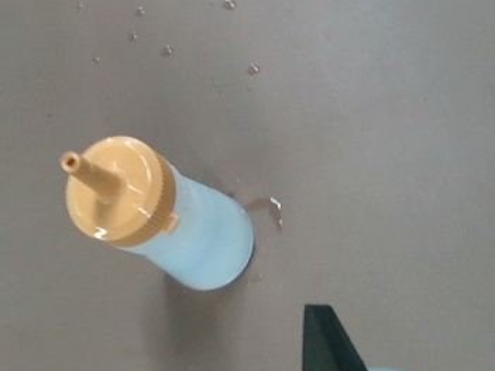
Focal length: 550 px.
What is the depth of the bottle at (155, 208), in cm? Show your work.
Real span ≈ 4.7 cm
Endpoints: (133, 252), (175, 169)
Span in pixels = √((175 - 133)² + (252 - 169)²) = 93 px
Distance = focal length · real span / span in pixels = 550 · 4.7 / 93 = 27.8 cm
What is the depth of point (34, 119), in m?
0.503
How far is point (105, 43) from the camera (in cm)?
50.8
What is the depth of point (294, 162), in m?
0.404
